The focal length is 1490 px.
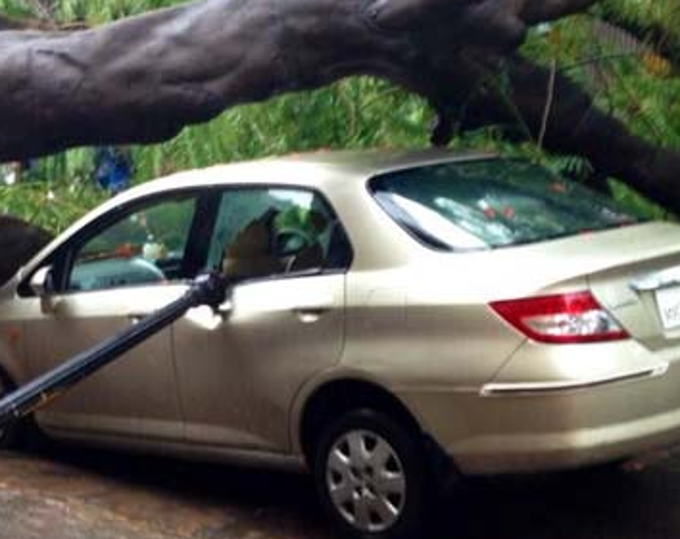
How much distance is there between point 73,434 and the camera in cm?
750

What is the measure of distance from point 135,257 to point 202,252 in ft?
1.60

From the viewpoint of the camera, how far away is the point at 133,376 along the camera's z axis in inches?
276

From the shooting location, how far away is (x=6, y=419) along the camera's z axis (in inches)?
235

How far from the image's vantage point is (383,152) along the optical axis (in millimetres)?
6938

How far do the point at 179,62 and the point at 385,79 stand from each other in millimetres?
1195

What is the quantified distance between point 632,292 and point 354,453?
133 centimetres

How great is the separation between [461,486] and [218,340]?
1289 mm

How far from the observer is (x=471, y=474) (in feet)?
18.9

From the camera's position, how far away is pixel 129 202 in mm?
7244

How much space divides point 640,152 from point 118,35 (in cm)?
303

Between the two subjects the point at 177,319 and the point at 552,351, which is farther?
the point at 177,319

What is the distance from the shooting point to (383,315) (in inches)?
233

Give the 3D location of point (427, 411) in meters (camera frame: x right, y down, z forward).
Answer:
(0.34, 0.55, 5.76)

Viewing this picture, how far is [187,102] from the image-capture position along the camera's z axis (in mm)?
6505

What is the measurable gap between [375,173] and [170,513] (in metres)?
1.87

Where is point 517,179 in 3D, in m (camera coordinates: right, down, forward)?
(0.81, -0.41, 6.71)

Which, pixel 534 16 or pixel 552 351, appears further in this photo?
pixel 534 16

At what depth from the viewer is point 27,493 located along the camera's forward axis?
276 inches

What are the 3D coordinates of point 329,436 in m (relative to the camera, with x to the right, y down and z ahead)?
(-0.04, 0.69, 6.20)

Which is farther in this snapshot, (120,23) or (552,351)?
(120,23)
